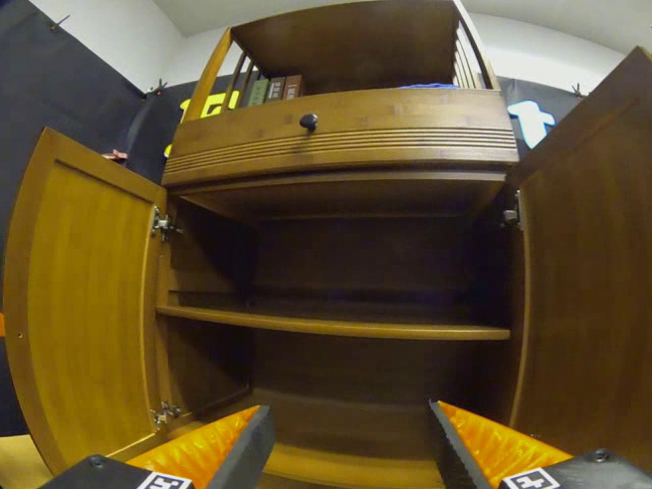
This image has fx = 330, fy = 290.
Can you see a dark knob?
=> yes
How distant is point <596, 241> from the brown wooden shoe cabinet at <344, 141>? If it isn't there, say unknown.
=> 34.7 cm
